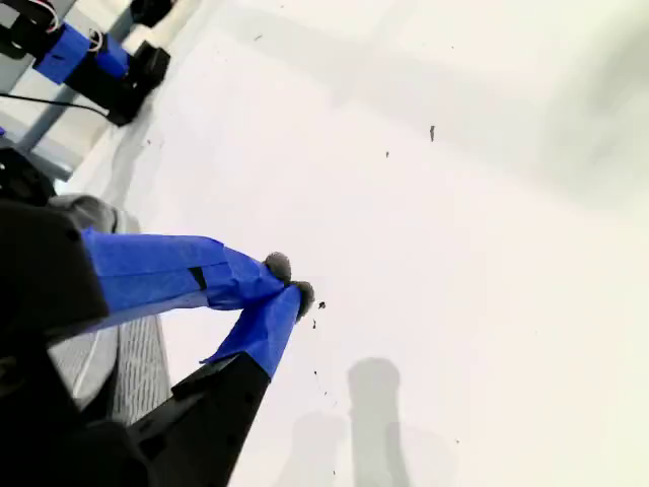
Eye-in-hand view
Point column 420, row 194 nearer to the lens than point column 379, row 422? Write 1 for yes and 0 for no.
0
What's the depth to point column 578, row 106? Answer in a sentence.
Its depth is about 5.9 inches.
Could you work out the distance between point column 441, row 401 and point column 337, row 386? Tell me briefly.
Straight line: 1.7 inches.
